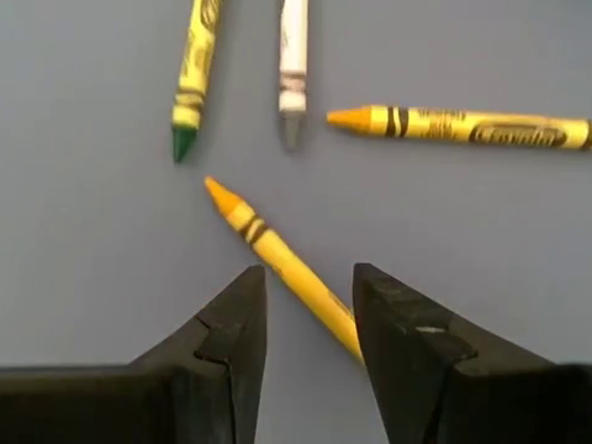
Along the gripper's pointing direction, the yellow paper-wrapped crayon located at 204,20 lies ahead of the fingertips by 4.3cm.
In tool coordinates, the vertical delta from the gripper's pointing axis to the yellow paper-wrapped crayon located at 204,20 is 7.1cm up.
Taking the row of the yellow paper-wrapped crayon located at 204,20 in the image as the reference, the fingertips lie below it.
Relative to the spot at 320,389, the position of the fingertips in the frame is higher.
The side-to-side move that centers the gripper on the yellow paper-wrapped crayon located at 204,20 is 3.1cm left.
